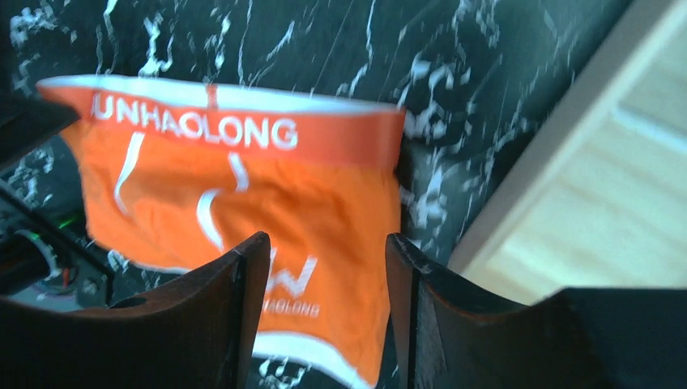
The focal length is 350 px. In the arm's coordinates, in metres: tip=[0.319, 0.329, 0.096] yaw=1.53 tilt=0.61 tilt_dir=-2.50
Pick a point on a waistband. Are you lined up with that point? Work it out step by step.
Waistband: pixel (246, 121)
Going straight down, the gripper lands at: (377, 184)
Offset right in the image ≈ -0.091 m
Offset up in the image ≈ 0.029 m
Image right, in the arm's axes = (cos(yaw), sin(yaw)) = (cos(1.53), sin(1.53)) = (0.041, 0.999)
Image up, in the arm's axes = (-sin(yaw), cos(yaw)) = (-0.999, 0.041)
Move = offset right × image right + offset up × image up = -0.091 × (0.041, 0.999) + 0.029 × (-0.999, 0.041) = (-0.033, -0.090) m
Target = tip + move = (0.319, 0.329) + (-0.033, -0.090) = (0.286, 0.239) m
Distance to move = √((-0.033)² + (-0.090)²) = 0.096 m
Lined up (within 0.02 m)? 0.096 ≥ 0.02, so no
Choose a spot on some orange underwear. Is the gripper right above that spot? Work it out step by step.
Orange underwear: pixel (215, 162)
Going straight down, the gripper lands at: (377, 184)
Offset right in the image ≈ -0.120 m
Offset up in the image ≈ -0.002 m
Image right, in the arm's axes = (cos(yaw), sin(yaw)) = (cos(1.53), sin(1.53)) = (0.041, 0.999)
Image up, in the arm's axes = (-sin(yaw), cos(yaw)) = (-0.999, 0.041)
Move = offset right × image right + offset up × image up = -0.120 × (0.041, 0.999) + (-0.002) × (-0.999, 0.041) = (-0.003, -0.120) m
Target = tip + move = (0.319, 0.329) + (-0.003, -0.120) = (0.316, 0.209) m
Distance to move = √((-0.003)² + (-0.120)²) = 0.120 m
Lined up (within 0.02 m)? 0.120 ≥ 0.02, so no
